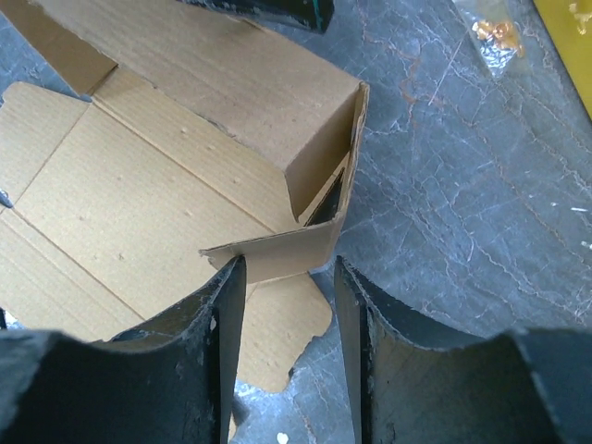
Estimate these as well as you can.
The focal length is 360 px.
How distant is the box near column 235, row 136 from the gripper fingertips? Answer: 5.6 centimeters
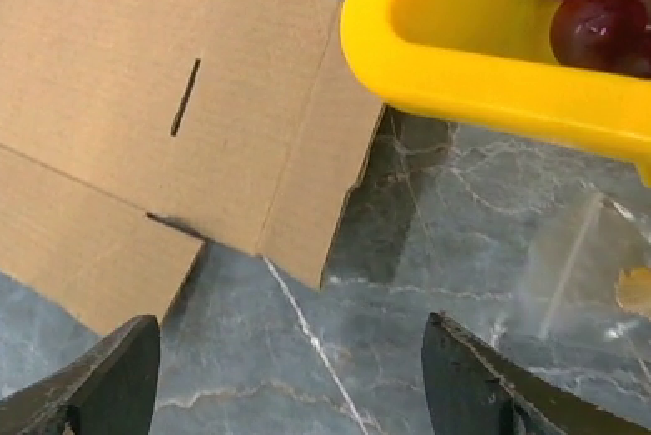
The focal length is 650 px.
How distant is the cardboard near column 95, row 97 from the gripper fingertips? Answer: 17.0 centimeters
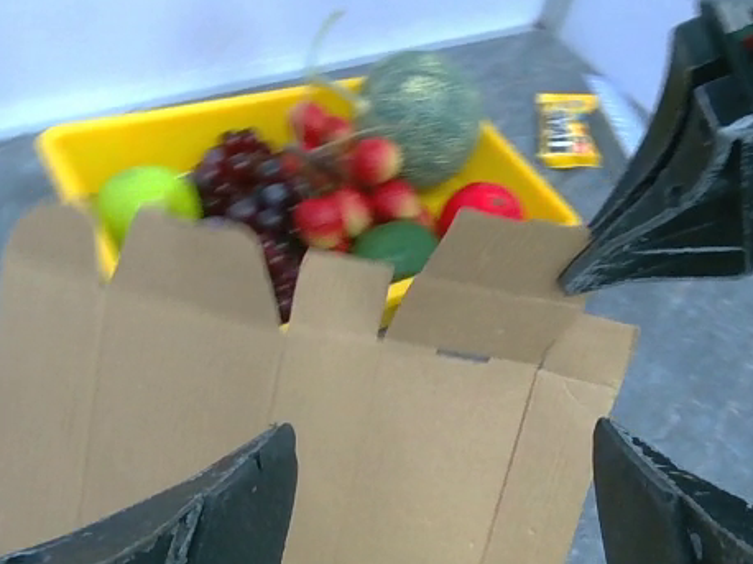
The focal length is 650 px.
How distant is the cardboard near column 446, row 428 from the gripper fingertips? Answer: 19.5 centimeters
